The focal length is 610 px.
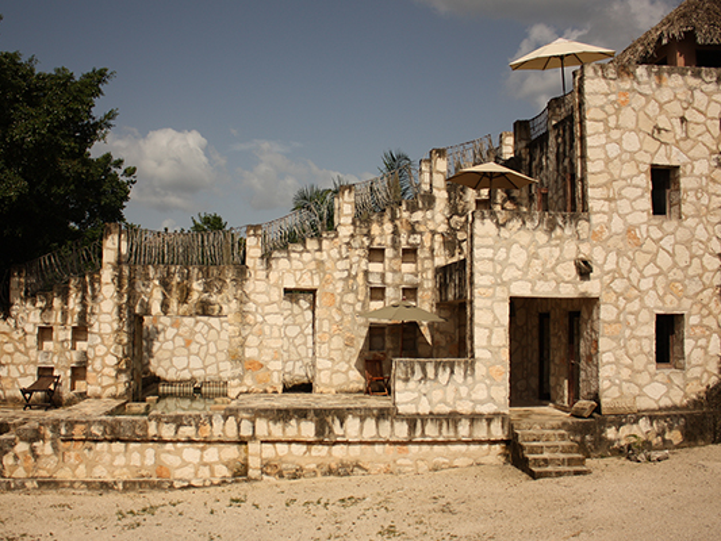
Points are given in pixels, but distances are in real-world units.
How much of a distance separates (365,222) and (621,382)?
20.1 ft

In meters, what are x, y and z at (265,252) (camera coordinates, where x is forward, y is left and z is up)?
(13.83, 2.16, 0.42)

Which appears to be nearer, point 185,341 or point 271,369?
point 271,369

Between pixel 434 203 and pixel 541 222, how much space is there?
3659 mm

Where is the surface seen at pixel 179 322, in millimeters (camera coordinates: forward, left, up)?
(16089, 4840, -1388)

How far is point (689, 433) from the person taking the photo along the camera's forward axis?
10511mm

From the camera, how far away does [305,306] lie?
605 inches

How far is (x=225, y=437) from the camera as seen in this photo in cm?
1006

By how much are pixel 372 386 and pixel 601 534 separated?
672cm

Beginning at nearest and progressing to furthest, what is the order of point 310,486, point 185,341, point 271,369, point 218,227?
1. point 310,486
2. point 271,369
3. point 185,341
4. point 218,227

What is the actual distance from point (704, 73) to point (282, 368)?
393 inches

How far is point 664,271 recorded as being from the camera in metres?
10.9

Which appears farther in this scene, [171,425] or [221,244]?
[221,244]

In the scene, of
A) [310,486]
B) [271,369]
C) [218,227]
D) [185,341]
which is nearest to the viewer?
[310,486]

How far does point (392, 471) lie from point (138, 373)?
715cm

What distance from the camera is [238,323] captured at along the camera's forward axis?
13.4m

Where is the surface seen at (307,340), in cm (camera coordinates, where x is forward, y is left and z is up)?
(1490, 130, -170)

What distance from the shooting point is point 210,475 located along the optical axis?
398 inches

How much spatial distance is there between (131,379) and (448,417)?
7.53 metres

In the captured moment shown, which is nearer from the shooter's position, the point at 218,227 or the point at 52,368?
the point at 52,368

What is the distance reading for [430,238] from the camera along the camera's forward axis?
1385cm

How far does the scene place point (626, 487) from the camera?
8.58 metres

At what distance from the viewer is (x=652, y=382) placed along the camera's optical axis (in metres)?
10.7
